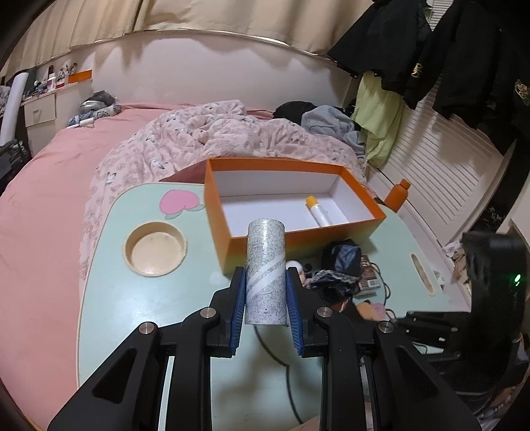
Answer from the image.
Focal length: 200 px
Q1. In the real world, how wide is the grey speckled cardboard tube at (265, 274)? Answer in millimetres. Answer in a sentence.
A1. From the image, the width of the grey speckled cardboard tube at (265, 274) is estimated at 21 mm.

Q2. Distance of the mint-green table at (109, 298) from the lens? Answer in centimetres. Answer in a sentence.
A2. The distance between the lens and the mint-green table at (109, 298) is 15 cm.

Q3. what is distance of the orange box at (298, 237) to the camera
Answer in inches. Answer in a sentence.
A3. The distance from the camera to the orange box at (298, 237) is 8 in.

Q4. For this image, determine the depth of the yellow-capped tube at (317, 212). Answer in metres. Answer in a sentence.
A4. The yellow-capped tube at (317, 212) lies at roughly 0.31 m from the camera.

